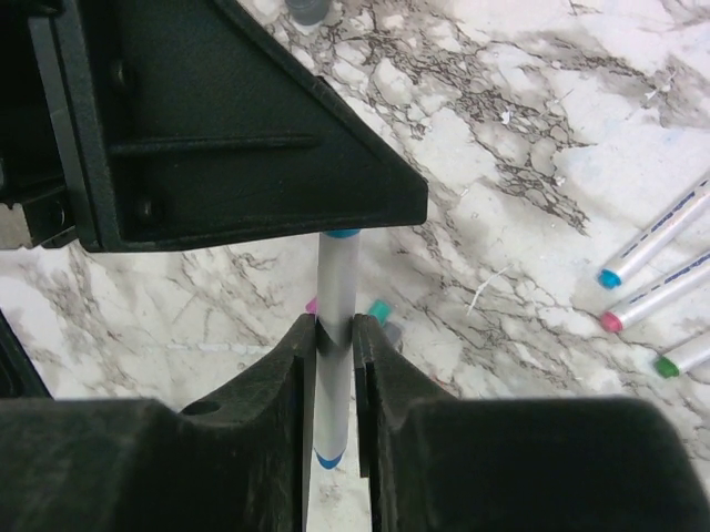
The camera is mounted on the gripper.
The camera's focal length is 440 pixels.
1. Would the blue cap near [607, 277] mostly fit inside a crop of the image's left half?
no
2. If you stood where the camera is, facing the same way, which way, right or left, would you turn your head to look straight at the white pen near [689, 207]?
right
